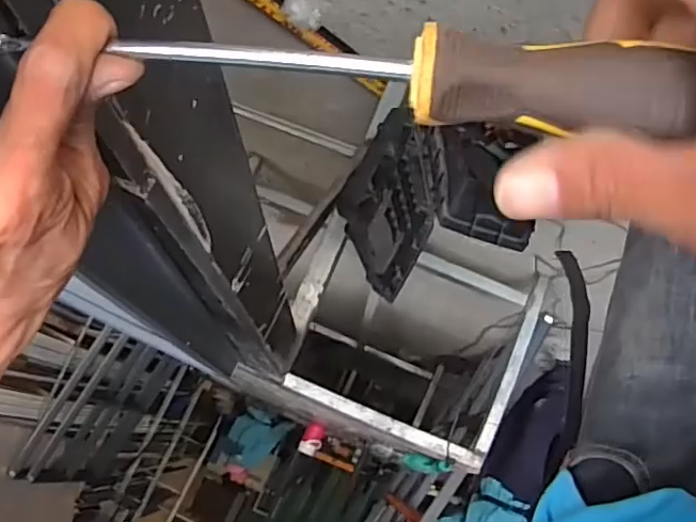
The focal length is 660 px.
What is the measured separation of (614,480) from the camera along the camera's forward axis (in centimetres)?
37.9

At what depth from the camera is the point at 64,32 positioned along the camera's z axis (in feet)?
0.51

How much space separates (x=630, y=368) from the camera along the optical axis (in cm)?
40.2

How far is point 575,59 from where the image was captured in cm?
15.0

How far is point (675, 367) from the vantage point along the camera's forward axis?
38.0 cm

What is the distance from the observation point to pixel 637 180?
0.14 metres

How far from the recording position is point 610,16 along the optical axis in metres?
0.17

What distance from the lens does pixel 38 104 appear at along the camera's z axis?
0.504ft
